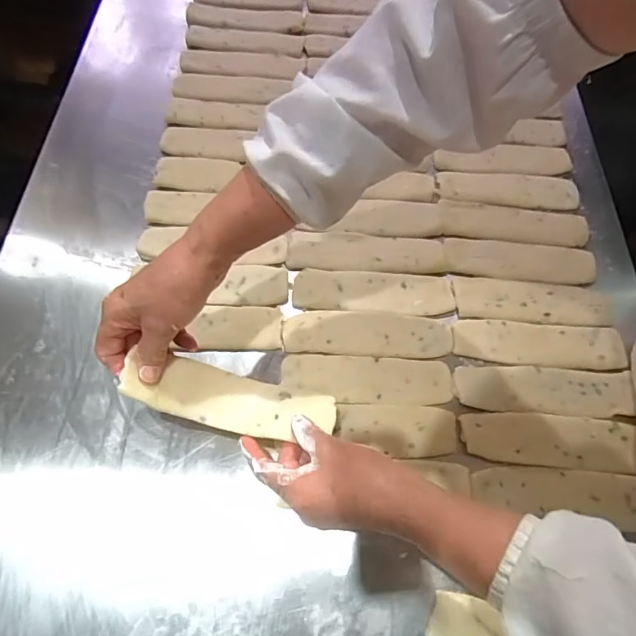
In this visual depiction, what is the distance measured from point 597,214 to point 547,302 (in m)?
0.176

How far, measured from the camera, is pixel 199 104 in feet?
2.240

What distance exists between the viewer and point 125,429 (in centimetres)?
47.7

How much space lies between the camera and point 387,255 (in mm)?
569

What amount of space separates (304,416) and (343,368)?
114mm

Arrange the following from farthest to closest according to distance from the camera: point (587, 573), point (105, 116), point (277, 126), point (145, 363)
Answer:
1. point (105, 116)
2. point (145, 363)
3. point (277, 126)
4. point (587, 573)

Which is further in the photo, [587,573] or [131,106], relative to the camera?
[131,106]

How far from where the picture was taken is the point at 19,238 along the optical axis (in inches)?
21.84

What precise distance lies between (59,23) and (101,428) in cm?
108.7

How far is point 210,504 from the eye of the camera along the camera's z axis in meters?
0.452

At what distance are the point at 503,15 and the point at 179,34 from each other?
0.711 meters

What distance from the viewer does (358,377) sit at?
0.500 metres

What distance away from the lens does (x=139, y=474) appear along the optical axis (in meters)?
0.461

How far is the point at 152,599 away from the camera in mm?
410

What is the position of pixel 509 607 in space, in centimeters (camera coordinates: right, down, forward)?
(11.1, 16.7, 26.1)

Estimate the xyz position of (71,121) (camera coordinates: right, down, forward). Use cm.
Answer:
(-35.5, -28.3, 65.2)

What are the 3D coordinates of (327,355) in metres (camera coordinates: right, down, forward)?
(0.010, 0.043, 0.510)

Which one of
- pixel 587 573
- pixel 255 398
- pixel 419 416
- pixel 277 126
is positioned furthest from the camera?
pixel 419 416

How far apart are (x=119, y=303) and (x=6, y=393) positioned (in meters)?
0.243

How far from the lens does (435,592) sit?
413mm

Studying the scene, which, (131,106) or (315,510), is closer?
(315,510)

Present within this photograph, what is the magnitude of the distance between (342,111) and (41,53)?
4.259 feet

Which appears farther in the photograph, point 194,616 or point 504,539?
point 194,616
